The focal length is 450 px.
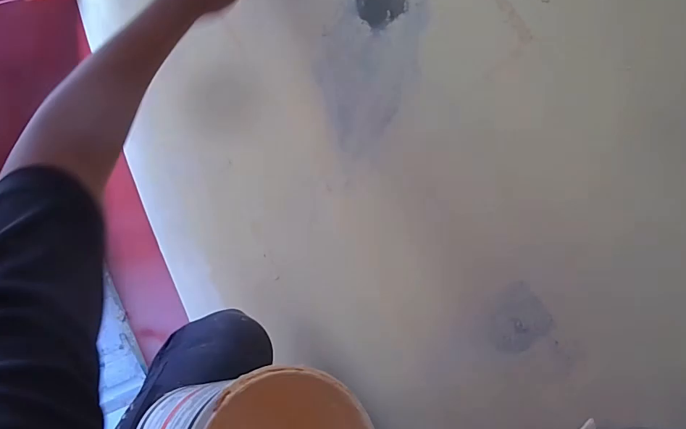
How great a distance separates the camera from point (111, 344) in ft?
6.025

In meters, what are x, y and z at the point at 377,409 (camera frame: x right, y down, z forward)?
(0.050, 0.249, 0.534)

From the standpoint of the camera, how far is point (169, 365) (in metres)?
0.476

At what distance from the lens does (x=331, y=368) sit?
606mm

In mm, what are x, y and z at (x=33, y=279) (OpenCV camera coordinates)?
(-146, 31, 173)

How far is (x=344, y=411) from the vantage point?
368 millimetres

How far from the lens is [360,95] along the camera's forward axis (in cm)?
42.3

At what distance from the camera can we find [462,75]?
0.330 meters

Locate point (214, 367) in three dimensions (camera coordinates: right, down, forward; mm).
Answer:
(-140, 171, 460)

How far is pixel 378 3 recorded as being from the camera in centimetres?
37.2

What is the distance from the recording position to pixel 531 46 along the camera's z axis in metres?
0.278

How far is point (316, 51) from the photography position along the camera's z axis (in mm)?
451
